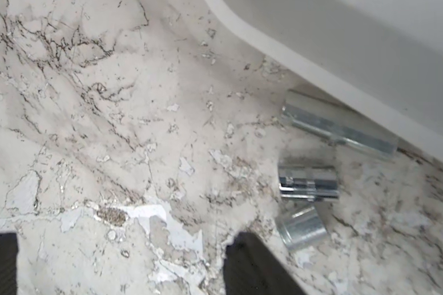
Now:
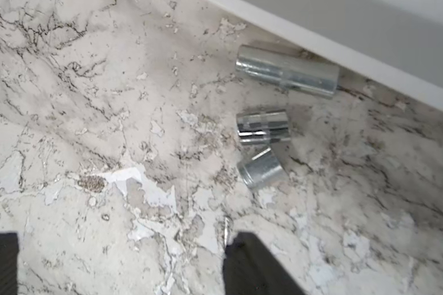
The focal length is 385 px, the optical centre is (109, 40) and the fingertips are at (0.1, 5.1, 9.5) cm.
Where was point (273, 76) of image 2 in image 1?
[323, 130]
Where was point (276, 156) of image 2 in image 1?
[319, 216]
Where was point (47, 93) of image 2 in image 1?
[68, 113]
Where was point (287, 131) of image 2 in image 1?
[334, 190]
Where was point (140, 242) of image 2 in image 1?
[162, 285]
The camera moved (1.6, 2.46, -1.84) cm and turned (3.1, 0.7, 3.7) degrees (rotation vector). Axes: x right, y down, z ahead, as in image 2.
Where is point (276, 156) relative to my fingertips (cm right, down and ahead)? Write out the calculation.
Same point in image 1: (319, 216)
Lens distortion: small
Without the rotation = (319, 216) rotated by (-3.1, -0.7, -3.7) degrees = (330, 226)
Shift in y = 226 − 156 = 70 px
Pixels from centre = 226 − 40 = 186 px
Depth = (focal length × move down − pixels from centre × move ahead) ÷ shift = (385 × 2.46 − 186 × (-1.84)) ÷ 70 = (947.1 − (-342.24)) ÷ 70 = 1289.34 ÷ 70 = 18.4 cm
Right of the camera ≈ 8.0 cm
Down from the camera ≈ 5.2 cm
From the fingertips = (right, down, depth) − fingertips = (8.0, 5.2, 18.4) − (0.1, 5.1, 9.5) = (7.9, 0.1, 8.9) cm
Is that point where the fingertips would close? no
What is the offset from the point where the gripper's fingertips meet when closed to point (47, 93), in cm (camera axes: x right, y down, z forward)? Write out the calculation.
Same point in image 1: (68, 113)
Lens distortion: small
Without the rotation = (68, 113) rotated by (-3.1, -0.7, -3.7) degrees = (68, 138)
Shift in y = 138 − 93 = 45 px
Pixels from centre = 138 − 40 = 98 px
Depth = (focal length × move down − pixels from centre × move ahead) ÷ shift = (385 × 2.46 − 98 × (-1.84)) ÷ 45 = (947.1 − (-180.32)) ÷ 45 = 1127.42 ÷ 45 = 25.1 cm
Right of the camera ≈ -4.0 cm
Down from the camera ≈ 3.2 cm
From the fingertips = (right, down, depth) − fingertips = (-4.0, 3.2, 25.1) − (0.1, 5.1, 9.5) = (-4.1, -1.9, 15.6) cm
Is that point where the fingertips would close? no
